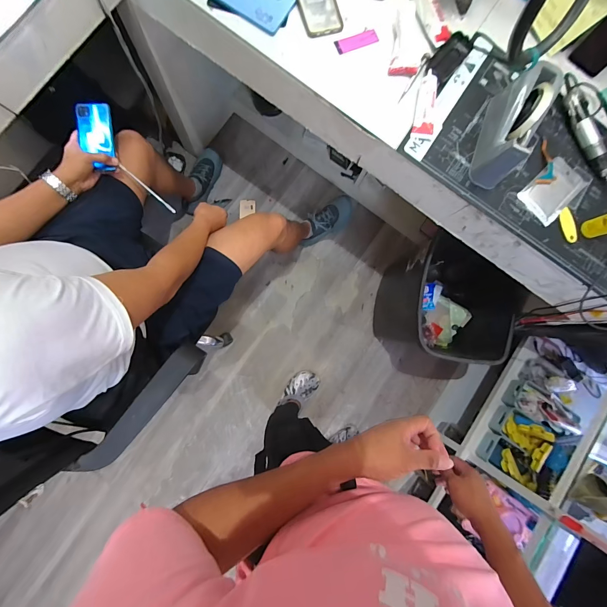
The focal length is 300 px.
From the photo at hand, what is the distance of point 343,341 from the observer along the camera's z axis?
1353mm

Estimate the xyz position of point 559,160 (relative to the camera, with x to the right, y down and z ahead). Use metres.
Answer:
(0.522, -0.291, 0.620)

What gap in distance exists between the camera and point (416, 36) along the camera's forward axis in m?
0.589

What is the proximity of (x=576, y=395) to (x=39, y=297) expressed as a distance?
145.0 centimetres

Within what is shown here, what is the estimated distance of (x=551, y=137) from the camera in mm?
642

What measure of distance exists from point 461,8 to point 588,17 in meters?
0.226

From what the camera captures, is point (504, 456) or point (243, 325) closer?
point (504, 456)

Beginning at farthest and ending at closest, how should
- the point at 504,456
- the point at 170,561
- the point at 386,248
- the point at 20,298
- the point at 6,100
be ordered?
the point at 386,248 > the point at 504,456 > the point at 6,100 > the point at 20,298 > the point at 170,561

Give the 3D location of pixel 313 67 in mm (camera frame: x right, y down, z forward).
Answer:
(19, -464, 595)

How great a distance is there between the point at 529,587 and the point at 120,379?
2.415ft

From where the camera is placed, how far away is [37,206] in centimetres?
63.9

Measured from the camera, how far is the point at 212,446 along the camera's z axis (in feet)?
4.040

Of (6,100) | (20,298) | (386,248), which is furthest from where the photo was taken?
(386,248)

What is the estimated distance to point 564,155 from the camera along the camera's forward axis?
636mm

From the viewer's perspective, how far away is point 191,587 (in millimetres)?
190

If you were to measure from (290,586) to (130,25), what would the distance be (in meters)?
1.116

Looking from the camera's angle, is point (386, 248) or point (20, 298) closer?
point (20, 298)

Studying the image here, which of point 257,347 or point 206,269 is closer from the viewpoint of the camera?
point 206,269

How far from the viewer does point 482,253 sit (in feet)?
2.354

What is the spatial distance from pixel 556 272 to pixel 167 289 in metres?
0.786

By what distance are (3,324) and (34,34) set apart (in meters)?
0.639

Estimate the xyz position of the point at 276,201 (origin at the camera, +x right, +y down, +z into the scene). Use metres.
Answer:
(-0.118, -0.449, 1.336)

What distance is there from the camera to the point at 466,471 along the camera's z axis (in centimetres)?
56.3
